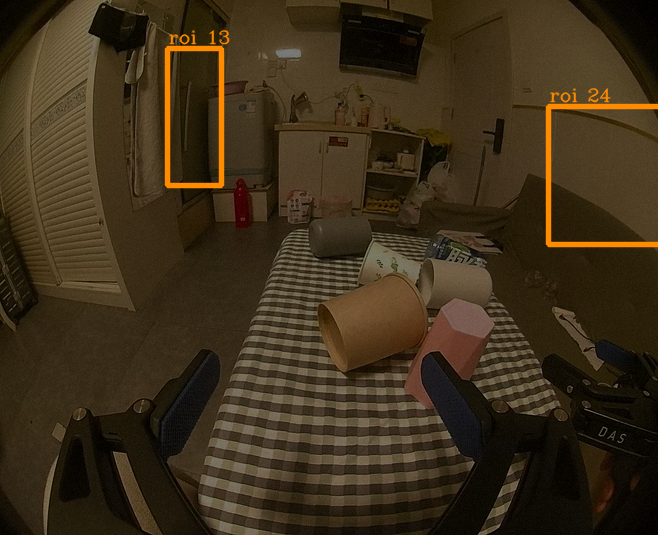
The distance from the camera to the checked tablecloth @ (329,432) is 19.0 cm.
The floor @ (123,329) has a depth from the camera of 89.1 cm.
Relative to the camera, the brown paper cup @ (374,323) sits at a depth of 21.7 cm.
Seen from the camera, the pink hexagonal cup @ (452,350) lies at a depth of 17.8 cm.
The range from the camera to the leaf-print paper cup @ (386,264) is 34.1 cm.
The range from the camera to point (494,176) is 130.7 cm.
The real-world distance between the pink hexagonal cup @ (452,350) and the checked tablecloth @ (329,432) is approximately 12.4 cm.
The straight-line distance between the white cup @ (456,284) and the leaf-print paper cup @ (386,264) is 10.2 cm.
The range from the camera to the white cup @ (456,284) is 30.3 cm.
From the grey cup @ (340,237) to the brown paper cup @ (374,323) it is 24.1 cm.
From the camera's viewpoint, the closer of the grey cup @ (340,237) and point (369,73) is the grey cup @ (340,237).
